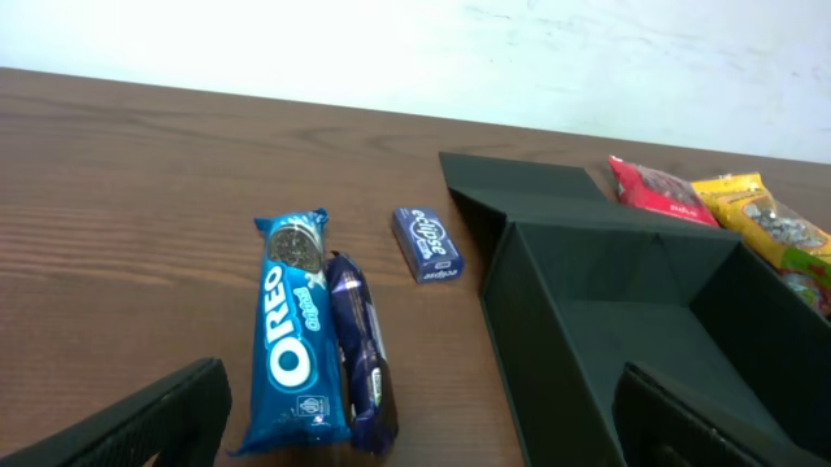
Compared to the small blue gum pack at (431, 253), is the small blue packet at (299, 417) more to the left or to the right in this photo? left
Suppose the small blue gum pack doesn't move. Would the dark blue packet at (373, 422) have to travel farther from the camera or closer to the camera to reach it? farther
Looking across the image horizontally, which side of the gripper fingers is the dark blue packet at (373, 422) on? left
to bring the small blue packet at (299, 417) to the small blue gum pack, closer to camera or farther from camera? farther
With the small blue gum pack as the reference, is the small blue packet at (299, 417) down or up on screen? down
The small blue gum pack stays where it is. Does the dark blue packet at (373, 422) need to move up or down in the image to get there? up
